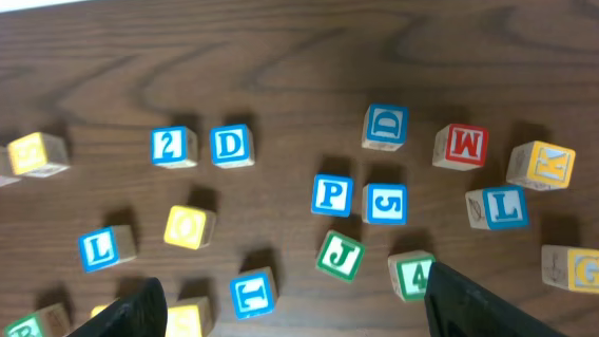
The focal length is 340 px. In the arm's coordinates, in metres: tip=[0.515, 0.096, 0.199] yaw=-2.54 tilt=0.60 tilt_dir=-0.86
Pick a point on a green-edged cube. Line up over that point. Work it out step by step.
Green-edged cube: at (342, 254)
Where the gripper would land: (305, 257)
Offset right in the image: about 0.029 m
Offset up in the image: about 0.005 m
Image right, in the arm's axes = (cos(yaw), sin(yaw)) = (cos(-2.54), sin(-2.54)) = (-0.824, -0.566)
Image up, in the arm's axes = (-sin(yaw), cos(yaw)) = (0.566, -0.824)
Move = offset right * image right + offset up * image up = 0.029 * (-0.824, -0.566) + 0.005 * (0.566, -0.824) = (-0.021, -0.021) m
New position = tip + move = (0.515, 0.096) + (-0.021, -0.021) = (0.494, 0.075) m
Distance to move = sqrt((-0.021)^2 + (-0.021)^2) = 0.030 m
Lined up before the move (within 0.02 m)? 0.030 >= 0.02, so no
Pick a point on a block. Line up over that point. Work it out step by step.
Block: at (540, 161)
Where the gripper would land: (305, 257)
Offset right in the image: about 0.181 m
Offset up in the image: about 0.075 m
Image right, in the arm's axes = (cos(yaw), sin(yaw)) = (cos(-2.54), sin(-2.54)) = (-0.824, -0.566)
Image up, in the arm's axes = (-sin(yaw), cos(yaw)) = (0.566, -0.824)
Move = offset right * image right + offset up * image up = 0.181 * (-0.824, -0.566) + 0.075 * (0.566, -0.824) = (-0.107, -0.164) m
New position = tip + move = (0.515, 0.096) + (-0.107, -0.164) = (0.408, -0.068) m
Distance to move = sqrt((-0.107)^2 + (-0.164)^2) = 0.196 m
Lined up before the move (within 0.02 m)? 0.196 >= 0.02, so no
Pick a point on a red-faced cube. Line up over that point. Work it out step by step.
Red-faced cube: at (461, 141)
Where the gripper would land: (305, 257)
Offset right in the image: about 0.123 m
Offset up in the image: about 0.091 m
Image right, in the arm's axes = (cos(yaw), sin(yaw)) = (cos(-2.54), sin(-2.54)) = (-0.824, -0.566)
Image up, in the arm's axes = (-sin(yaw), cos(yaw)) = (0.566, -0.824)
Move = offset right * image right + offset up * image up = 0.123 * (-0.824, -0.566) + 0.091 * (0.566, -0.824) = (-0.050, -0.145) m
New position = tip + move = (0.515, 0.096) + (-0.050, -0.145) = (0.465, -0.049) m
Distance to move = sqrt((-0.050)^2 + (-0.145)^2) = 0.153 m
Lined up before the move (within 0.02 m)? 0.153 >= 0.02, so no
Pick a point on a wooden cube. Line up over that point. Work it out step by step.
Wooden cube: at (576, 267)
Where the gripper would land: (305, 257)
Offset right in the image: about 0.199 m
Offset up in the image: about -0.004 m
Image right, in the arm's axes = (cos(yaw), sin(yaw)) = (cos(-2.54), sin(-2.54)) = (-0.824, -0.566)
Image up, in the arm's axes = (-sin(yaw), cos(yaw)) = (0.566, -0.824)
Move = offset right * image right + offset up * image up = 0.199 * (-0.824, -0.566) + (-0.004) * (0.566, -0.824) = (-0.166, -0.109) m
New position = tip + move = (0.515, 0.096) + (-0.166, -0.109) = (0.349, -0.013) m
Distance to move = sqrt((-0.166)^2 + (-0.109)^2) = 0.199 m
Lined up before the move (within 0.02 m)? 0.199 >= 0.02, so no
